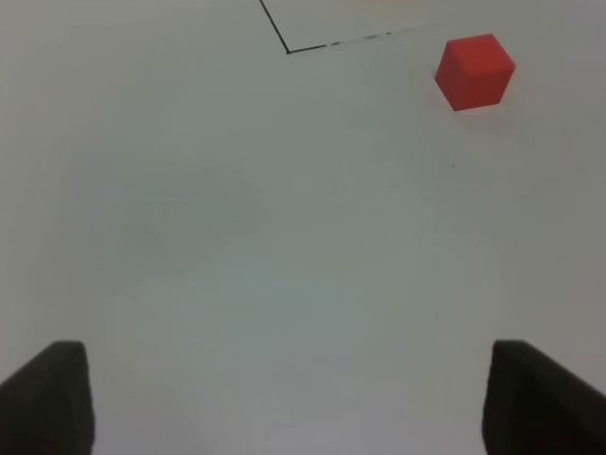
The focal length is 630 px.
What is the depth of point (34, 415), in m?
0.096
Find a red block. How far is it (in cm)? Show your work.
Pixel: (476, 67)
Opposite edges: (435, 78), (514, 65)
Apparent size = √((514 − 435)² + (78 − 65)²) = 80 px
True size ≈ 6.2 cm
Distance = focal length × true size / apparent size = 630 × 6.2 / 80 = 48.8 cm
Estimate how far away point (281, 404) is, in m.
0.354
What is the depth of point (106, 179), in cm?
44.7
